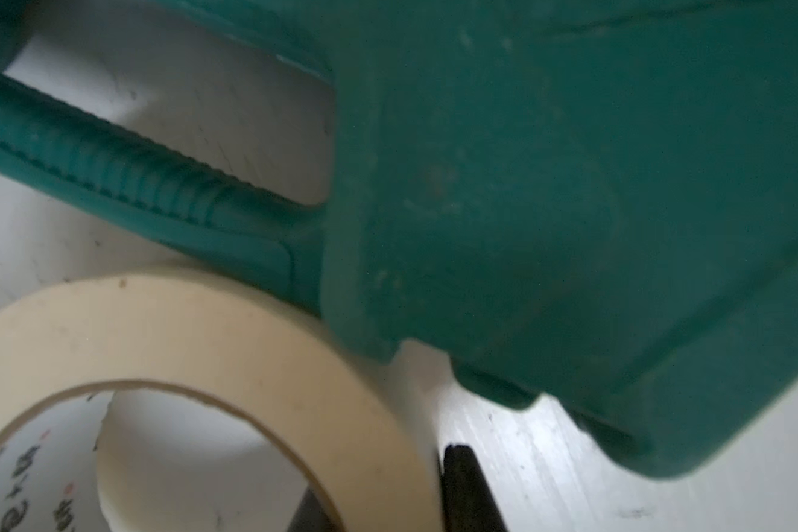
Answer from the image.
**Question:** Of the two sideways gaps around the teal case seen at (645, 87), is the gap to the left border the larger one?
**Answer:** Yes

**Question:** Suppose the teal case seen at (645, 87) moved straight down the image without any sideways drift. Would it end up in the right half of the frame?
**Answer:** Yes

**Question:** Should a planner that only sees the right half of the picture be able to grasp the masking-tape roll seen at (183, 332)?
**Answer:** No

